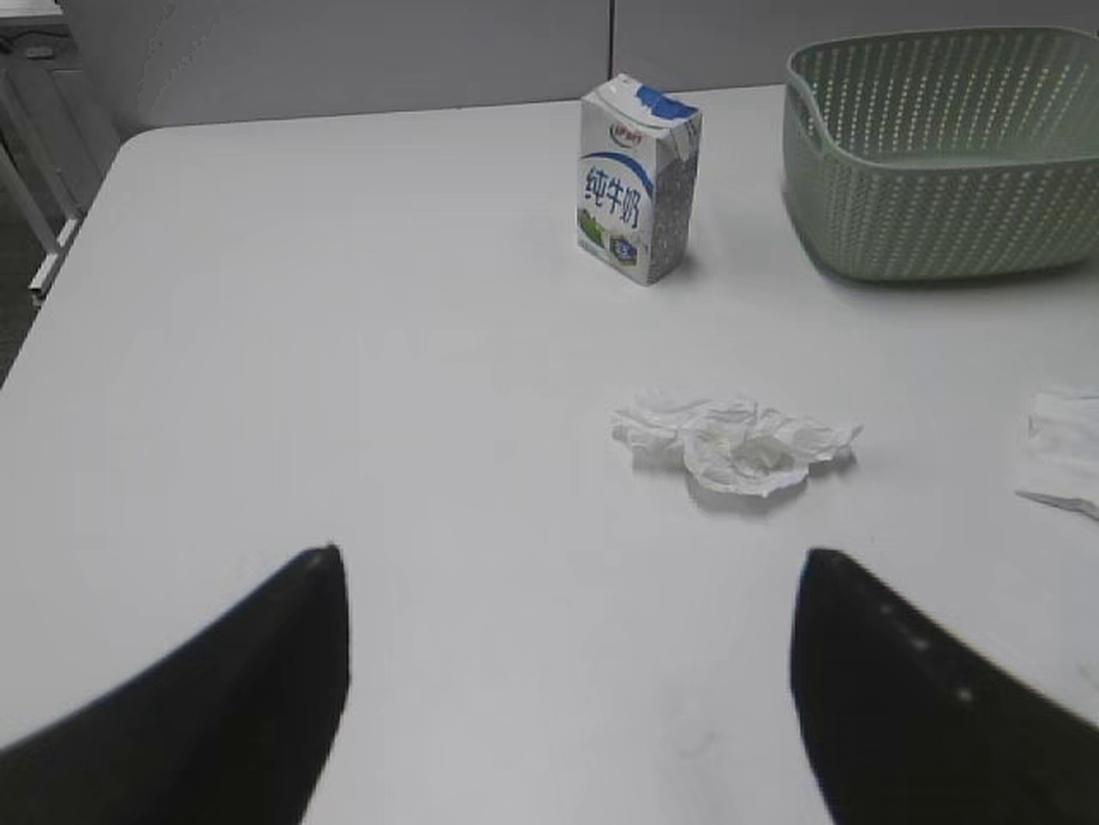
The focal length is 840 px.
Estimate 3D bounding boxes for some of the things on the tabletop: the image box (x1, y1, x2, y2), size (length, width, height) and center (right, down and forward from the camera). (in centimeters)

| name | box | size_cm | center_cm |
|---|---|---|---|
| crumpled white tissue | [611, 390, 862, 497] | [11.6, 5.5, 2.4] | [8.8, 1.7, 43.0] |

